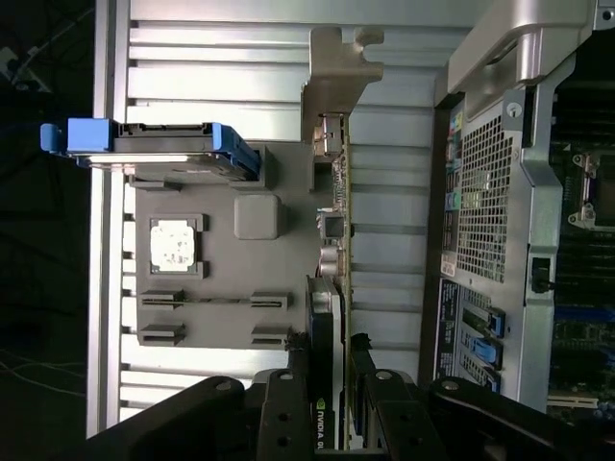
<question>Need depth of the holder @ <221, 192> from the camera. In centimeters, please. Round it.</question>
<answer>38cm.</answer>
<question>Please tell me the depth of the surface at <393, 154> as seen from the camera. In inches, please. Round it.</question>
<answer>15in.</answer>
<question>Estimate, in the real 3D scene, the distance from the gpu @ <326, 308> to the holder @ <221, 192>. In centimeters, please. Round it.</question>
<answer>27cm.</answer>
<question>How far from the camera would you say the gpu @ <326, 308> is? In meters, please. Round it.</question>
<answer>0.14m.</answer>
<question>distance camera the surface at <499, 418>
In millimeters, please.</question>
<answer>87mm.</answer>
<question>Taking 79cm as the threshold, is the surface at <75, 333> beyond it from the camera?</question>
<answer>Yes.</answer>
